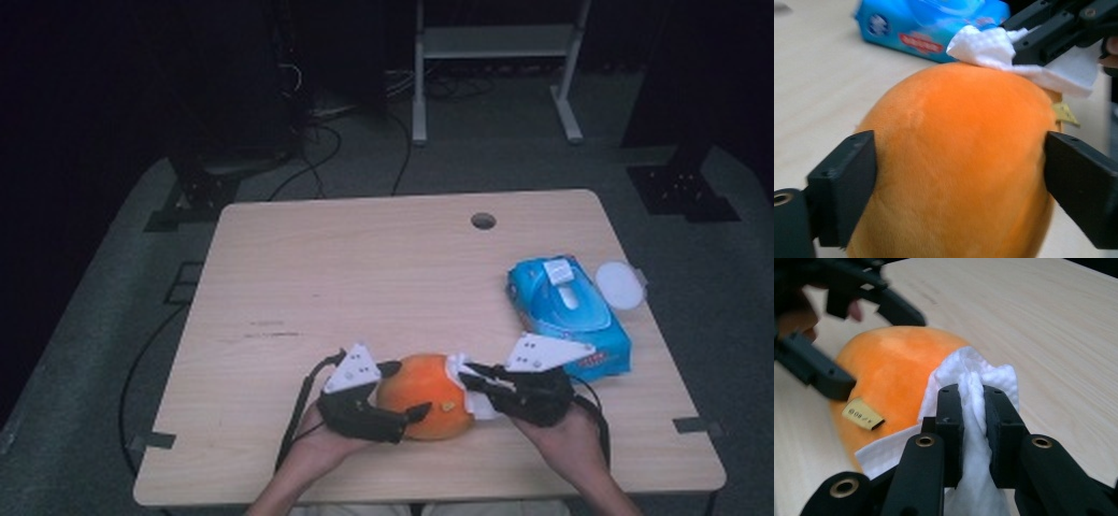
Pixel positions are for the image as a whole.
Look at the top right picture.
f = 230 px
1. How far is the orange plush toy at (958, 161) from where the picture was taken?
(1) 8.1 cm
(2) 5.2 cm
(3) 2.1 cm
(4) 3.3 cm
1
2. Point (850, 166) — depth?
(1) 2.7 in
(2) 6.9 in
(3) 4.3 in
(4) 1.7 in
1
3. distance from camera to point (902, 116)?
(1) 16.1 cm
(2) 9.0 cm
2
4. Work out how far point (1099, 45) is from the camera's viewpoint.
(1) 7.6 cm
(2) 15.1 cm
2
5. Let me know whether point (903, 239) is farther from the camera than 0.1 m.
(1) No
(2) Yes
1
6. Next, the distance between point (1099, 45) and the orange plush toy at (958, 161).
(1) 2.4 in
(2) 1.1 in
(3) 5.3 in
3
